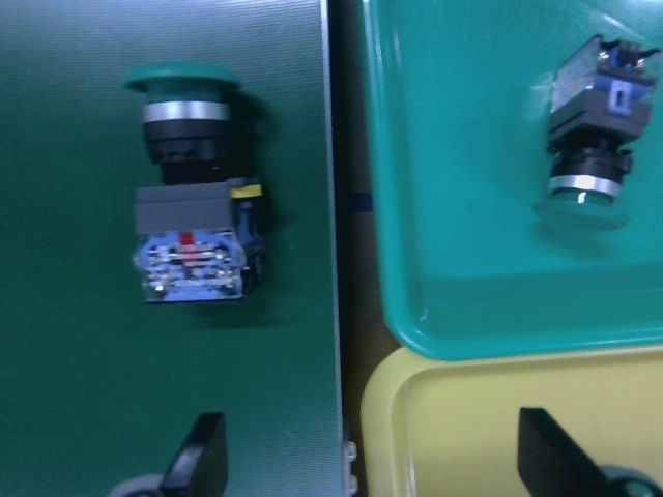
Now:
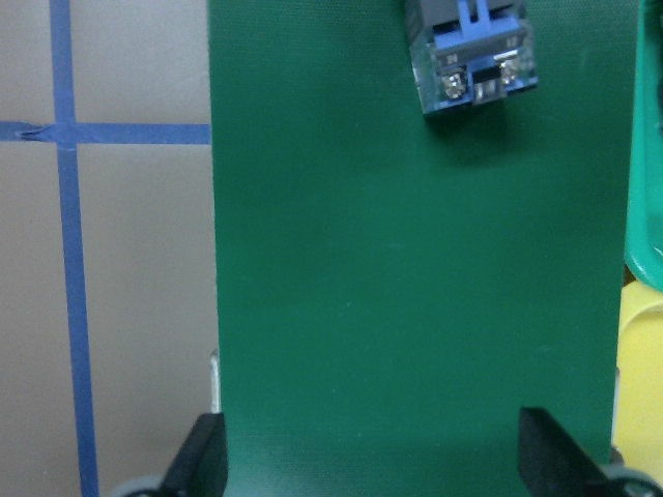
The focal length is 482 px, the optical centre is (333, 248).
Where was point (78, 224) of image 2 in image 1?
out of view
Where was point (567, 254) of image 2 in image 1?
[281, 335]
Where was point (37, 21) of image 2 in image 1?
out of view
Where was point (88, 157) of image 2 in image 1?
out of view
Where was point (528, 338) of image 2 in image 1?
[252, 414]
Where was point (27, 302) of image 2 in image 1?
out of view
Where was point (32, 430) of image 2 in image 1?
out of view
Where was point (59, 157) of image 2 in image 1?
out of view
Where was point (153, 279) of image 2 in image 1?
out of view
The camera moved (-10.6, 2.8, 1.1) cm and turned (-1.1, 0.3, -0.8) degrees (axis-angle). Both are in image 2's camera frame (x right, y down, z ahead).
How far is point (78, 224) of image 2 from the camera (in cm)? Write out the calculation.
Match in image 1: out of view, so can't triangulate
Estimated depth: about 24.7 cm
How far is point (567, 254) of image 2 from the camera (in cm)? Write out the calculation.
Match in image 1: (281, 335)
Lens distortion: small
Corrected for the turn = (281, 335) rotated by (1.1, -0.3, 0.8) degrees = (277, 325)
Disparity in x = 277 - 567 = -290 px
Pixels from centre = 277 - 333 = -56 px
Depth = (focal length * move right - pixels from centre * move ahead) / disparity = (482 * (-10.6) - (-56) * 1.1) / (-290) = (-5109.2 - (-61.6)) / (-290) = -5047.6 / (-290) = 17.4 cm
